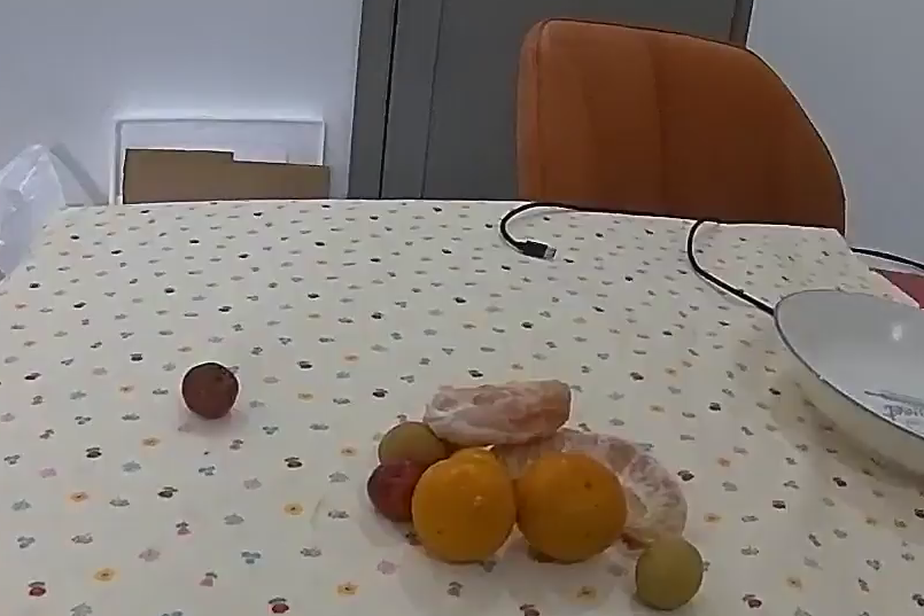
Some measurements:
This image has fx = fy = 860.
**Question:** In terms of depth, which comes first from the camera: the greenish-brown round fruit near (672, 567) or the small dark red fruit near (206, 390)? Reply in plain English.
**Answer:** That would be the greenish-brown round fruit.

**Question:** Is the round orange fruit near (569, 499)'s width bigger than 2 centimetres?
**Answer:** yes

**Question:** Give me the range from the camera to the round orange fruit near (569, 499). Answer in cm. Reply in plain English.
**Answer:** Looks like 31.2 centimetres.

